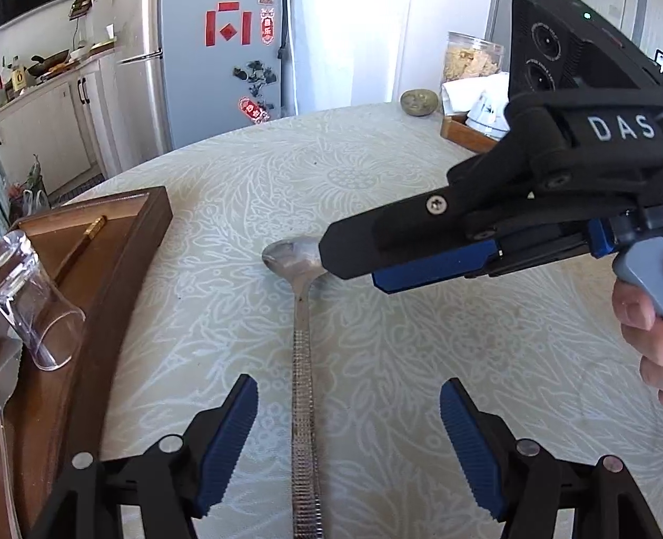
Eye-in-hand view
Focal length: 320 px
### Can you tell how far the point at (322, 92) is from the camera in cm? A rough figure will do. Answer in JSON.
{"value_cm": 82}

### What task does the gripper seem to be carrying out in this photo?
picking up a spoon

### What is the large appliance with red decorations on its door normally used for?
It is used to keep food and drinks cold.

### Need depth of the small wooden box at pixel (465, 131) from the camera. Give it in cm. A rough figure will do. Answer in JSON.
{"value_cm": 35}

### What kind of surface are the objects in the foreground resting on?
They are on a table covered with a pale, floral-patterned tablecloth.

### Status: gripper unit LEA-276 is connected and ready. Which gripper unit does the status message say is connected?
LEA-276

